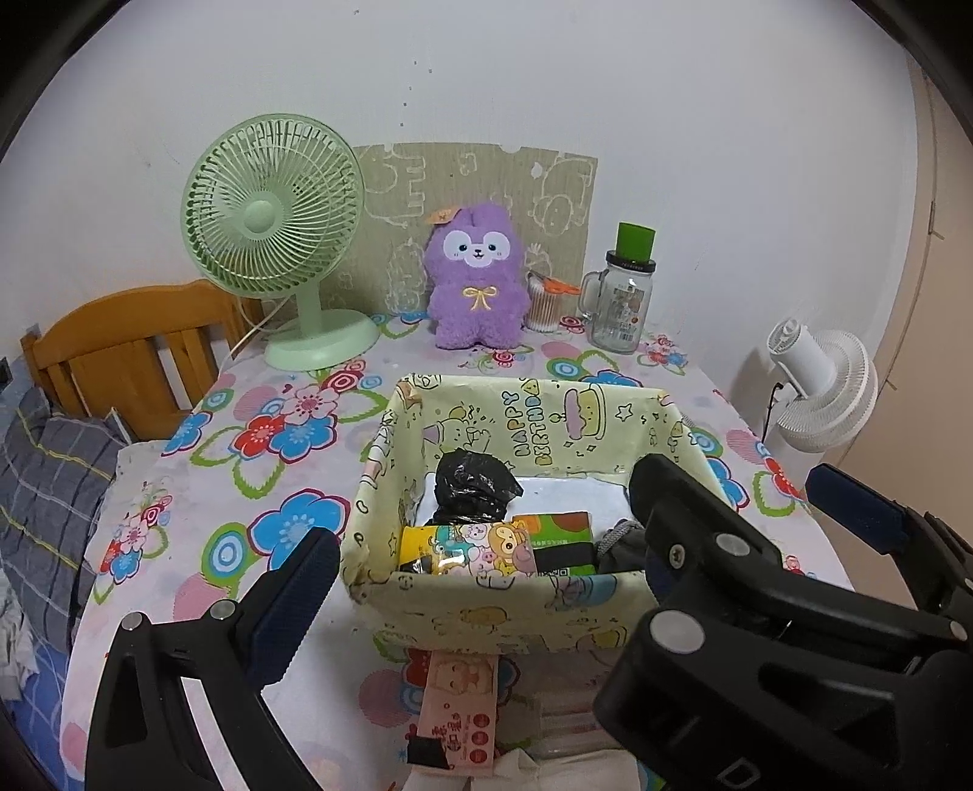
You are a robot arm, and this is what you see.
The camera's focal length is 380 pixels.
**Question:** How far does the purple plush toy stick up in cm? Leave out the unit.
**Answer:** 16.3

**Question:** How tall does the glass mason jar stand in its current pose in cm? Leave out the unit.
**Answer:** 12.6

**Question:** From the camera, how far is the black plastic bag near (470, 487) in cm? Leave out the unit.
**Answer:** 23.1

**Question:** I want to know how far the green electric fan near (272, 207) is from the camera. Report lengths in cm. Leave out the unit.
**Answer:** 27.5

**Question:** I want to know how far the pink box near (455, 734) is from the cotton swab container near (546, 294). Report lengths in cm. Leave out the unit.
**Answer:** 52.0

